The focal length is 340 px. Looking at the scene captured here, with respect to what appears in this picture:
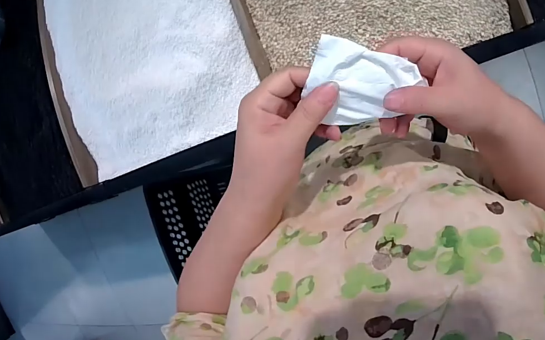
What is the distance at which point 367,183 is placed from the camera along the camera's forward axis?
324 millimetres

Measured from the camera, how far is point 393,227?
0.790 ft

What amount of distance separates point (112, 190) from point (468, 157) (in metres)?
0.603

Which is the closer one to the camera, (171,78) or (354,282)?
(354,282)

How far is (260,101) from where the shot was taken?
0.251 metres

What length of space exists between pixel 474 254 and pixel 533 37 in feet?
1.350

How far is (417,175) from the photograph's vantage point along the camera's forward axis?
28.3cm

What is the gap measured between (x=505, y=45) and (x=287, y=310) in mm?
468

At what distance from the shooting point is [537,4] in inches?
14.82

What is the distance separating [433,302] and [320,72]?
17.7 centimetres

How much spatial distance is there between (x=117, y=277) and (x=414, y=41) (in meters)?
1.977

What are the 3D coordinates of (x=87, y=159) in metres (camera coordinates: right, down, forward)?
(-0.359, -0.010, 0.590)

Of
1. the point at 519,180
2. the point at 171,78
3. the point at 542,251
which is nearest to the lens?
the point at 542,251

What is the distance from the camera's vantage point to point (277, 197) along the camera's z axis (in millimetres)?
270

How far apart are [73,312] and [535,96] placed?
294.0cm

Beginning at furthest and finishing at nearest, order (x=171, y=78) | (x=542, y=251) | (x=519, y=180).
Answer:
(x=171, y=78) > (x=519, y=180) > (x=542, y=251)

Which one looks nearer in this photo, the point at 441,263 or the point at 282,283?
the point at 441,263

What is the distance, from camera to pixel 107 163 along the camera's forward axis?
595 millimetres

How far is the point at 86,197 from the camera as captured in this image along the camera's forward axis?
599mm

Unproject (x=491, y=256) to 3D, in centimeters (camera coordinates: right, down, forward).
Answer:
(14.3, 6.2, 18.7)

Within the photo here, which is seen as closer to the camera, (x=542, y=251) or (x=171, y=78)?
(x=542, y=251)

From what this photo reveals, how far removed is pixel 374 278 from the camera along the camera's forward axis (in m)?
0.228

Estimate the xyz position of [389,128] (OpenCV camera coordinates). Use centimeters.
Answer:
(9.4, -3.3, 26.3)
